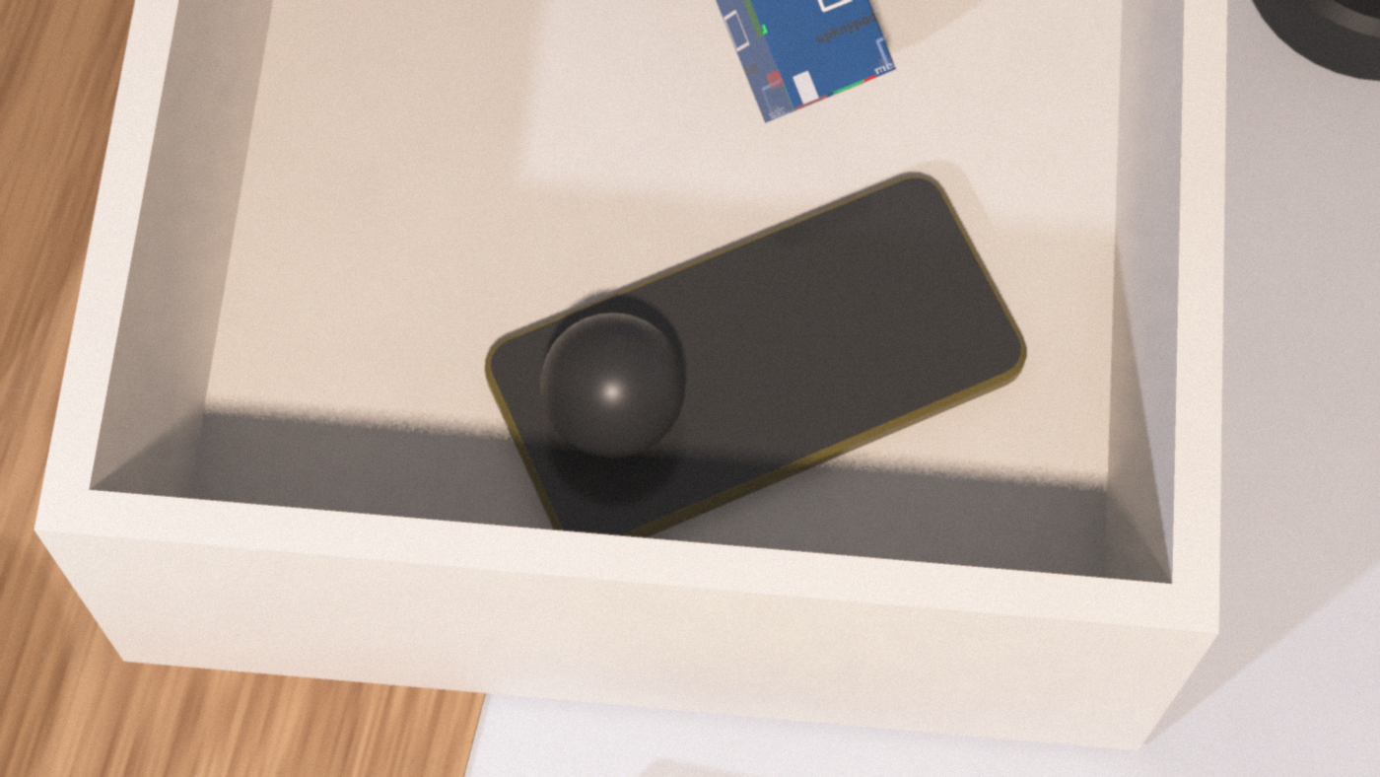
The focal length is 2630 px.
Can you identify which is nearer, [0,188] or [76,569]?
[76,569]

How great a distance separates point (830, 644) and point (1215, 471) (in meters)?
0.111

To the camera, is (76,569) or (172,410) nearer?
(76,569)

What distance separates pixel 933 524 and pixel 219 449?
218 millimetres

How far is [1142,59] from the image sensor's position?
0.801m

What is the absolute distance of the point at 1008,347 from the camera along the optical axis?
80.7 centimetres

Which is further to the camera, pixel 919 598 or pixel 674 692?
pixel 674 692

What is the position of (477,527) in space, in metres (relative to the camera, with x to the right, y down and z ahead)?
(-0.054, 0.035, 0.669)

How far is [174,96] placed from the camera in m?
0.730

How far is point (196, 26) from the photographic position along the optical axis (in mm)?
750

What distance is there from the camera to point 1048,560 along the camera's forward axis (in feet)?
2.592

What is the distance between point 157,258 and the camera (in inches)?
28.57

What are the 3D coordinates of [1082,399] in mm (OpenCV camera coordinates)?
(121, 3, 810)

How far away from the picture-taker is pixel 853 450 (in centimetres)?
80.1

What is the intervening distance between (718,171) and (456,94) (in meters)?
0.088

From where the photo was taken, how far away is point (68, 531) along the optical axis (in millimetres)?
667

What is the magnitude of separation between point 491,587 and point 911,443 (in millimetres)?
176
